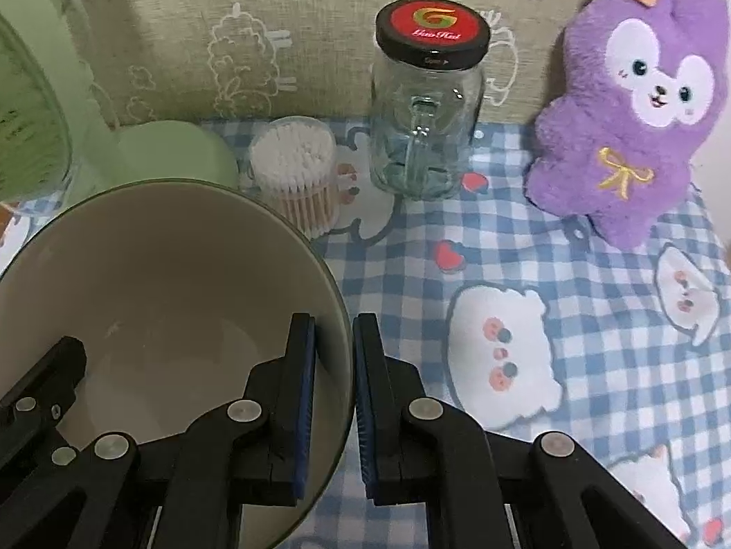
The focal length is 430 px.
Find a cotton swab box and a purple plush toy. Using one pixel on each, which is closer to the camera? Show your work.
Cotton swab box: at (293, 163), depth ≈ 27.1 cm
Purple plush toy: at (643, 100), depth ≈ 22.3 cm
Depths: 22.3 < 27.1
Closer: purple plush toy
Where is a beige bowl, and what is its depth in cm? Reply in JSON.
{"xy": [178, 282], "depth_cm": 15.5}
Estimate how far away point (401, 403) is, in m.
0.083
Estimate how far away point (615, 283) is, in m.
0.274
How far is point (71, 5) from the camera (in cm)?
21.2
